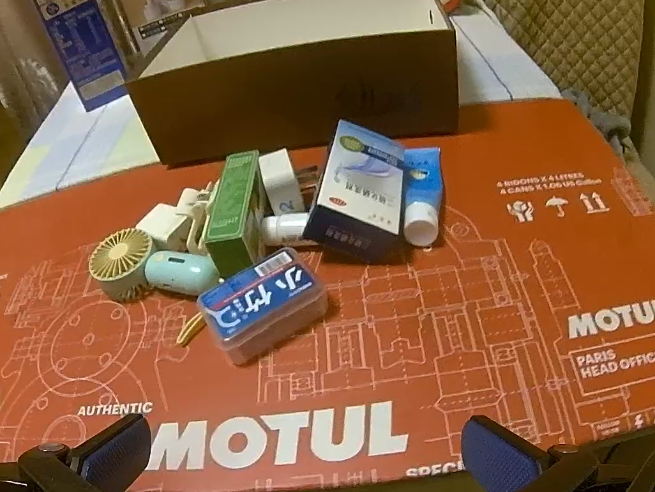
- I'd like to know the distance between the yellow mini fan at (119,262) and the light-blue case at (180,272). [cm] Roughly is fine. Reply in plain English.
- The Euclidean distance from the yellow mini fan at (119,262) to the light-blue case at (180,272) measures 6 cm.
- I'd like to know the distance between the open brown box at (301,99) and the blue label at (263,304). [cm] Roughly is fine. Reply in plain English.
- The Euclidean distance from the open brown box at (301,99) to the blue label at (263,304) measures 24 cm.
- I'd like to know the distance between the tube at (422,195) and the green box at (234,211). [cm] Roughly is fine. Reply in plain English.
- The Euclidean distance from the tube at (422,195) to the green box at (234,211) measures 16 cm.
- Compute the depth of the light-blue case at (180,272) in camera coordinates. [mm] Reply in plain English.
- In this image, the depth of the light-blue case at (180,272) is roughly 378 mm.
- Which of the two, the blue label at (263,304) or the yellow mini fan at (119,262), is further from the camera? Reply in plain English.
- Seen from the camera, of the blue label at (263,304) and the yellow mini fan at (119,262) the further one is the yellow mini fan.
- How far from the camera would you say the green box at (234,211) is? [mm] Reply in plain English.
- The green box at (234,211) appears at a camera distance of 367 mm.
